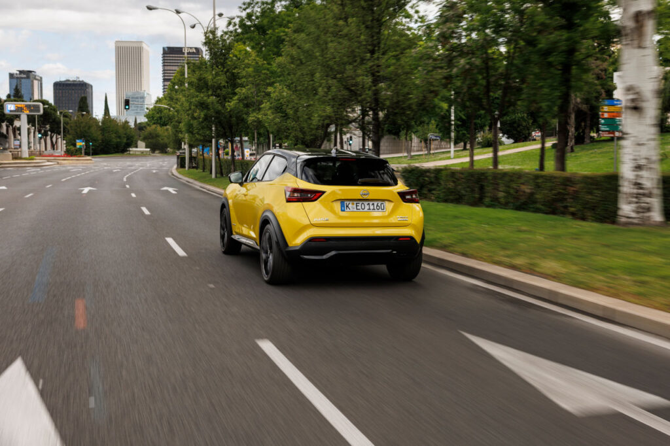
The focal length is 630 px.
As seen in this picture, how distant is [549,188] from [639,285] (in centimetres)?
681

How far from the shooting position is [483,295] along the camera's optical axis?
22.8 feet

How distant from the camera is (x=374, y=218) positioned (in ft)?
23.1

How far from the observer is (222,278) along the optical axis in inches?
308

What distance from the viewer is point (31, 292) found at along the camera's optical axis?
22.3 ft

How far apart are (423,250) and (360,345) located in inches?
190

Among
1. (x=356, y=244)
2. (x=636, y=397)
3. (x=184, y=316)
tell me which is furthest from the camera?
(x=356, y=244)

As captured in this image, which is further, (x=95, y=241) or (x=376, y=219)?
(x=95, y=241)

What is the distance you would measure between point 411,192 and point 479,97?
13.6 meters

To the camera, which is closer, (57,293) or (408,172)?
(57,293)

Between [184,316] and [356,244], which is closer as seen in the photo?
[184,316]

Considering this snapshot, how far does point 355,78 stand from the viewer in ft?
53.8

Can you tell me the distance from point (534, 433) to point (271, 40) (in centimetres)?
3303

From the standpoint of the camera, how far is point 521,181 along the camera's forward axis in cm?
1424

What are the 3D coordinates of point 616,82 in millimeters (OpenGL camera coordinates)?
(7321, 3665, -16469)

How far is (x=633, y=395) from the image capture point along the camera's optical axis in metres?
3.95

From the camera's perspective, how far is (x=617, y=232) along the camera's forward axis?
10.1 meters

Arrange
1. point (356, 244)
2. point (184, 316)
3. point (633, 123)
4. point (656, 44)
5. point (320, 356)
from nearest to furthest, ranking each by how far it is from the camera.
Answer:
point (320, 356)
point (184, 316)
point (356, 244)
point (633, 123)
point (656, 44)

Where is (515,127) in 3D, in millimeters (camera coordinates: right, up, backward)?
(22040, 11677, -77188)

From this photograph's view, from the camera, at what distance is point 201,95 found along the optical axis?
33.9 metres

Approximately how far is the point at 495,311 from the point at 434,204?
9.98m

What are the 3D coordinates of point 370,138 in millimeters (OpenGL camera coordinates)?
(1034, 2457, -18375)

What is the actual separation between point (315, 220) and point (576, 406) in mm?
3689
